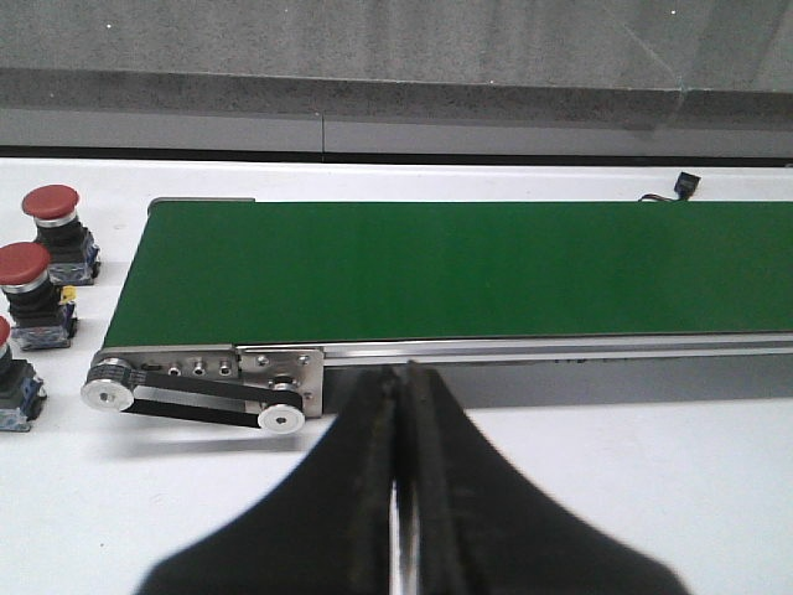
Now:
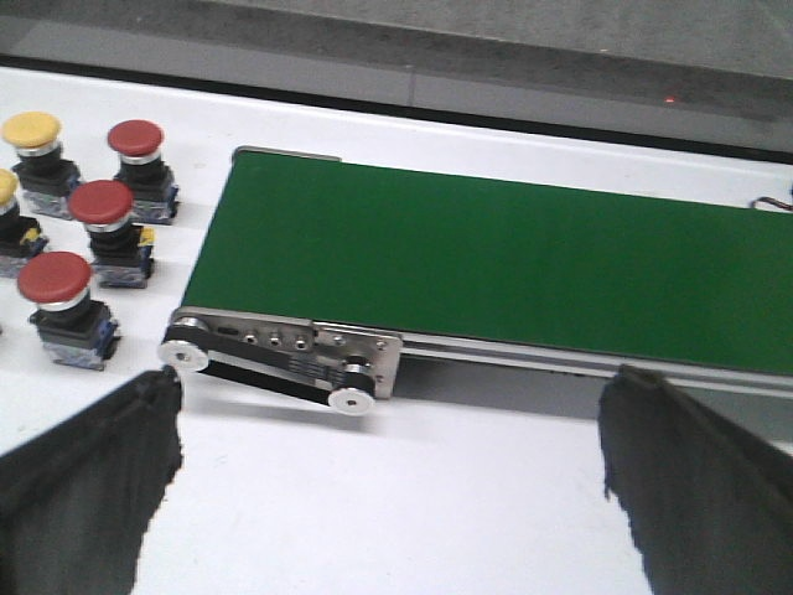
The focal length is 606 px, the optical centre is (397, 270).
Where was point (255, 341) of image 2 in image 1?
[179, 373]
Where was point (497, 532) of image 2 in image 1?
hidden
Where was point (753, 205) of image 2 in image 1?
[646, 204]
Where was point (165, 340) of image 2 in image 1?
[87, 381]
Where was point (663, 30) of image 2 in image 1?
[543, 60]
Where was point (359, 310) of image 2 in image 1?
[280, 331]
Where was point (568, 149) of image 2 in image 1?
[475, 175]
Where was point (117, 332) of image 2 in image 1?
[41, 392]
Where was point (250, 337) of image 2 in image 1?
[174, 370]
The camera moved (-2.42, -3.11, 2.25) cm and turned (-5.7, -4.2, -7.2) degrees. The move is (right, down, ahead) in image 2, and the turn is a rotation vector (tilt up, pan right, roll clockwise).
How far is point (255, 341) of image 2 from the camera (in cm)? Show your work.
Match in image 1: (179, 373)
Lens distortion: small
Corrected for the turn = (179, 373) rotated by (5.7, 4.2, 7.2) degrees = (223, 286)
Parallax in y = 286 - 341 = -55 px
Pixels from centre = 286 - 270 = 16 px
Depth = (focal length × move down - pixels from centre × move ahead) / parallax = (606 × (-3.11) - 16 × 2.25) / (-55) = (-1884.66 - 36) / (-55) = -1920.66 / (-55) = 34.9 cm
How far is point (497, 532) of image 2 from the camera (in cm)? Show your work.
Match in image 1: hidden, so can't triangulate
Depth ≈ 34.7 cm
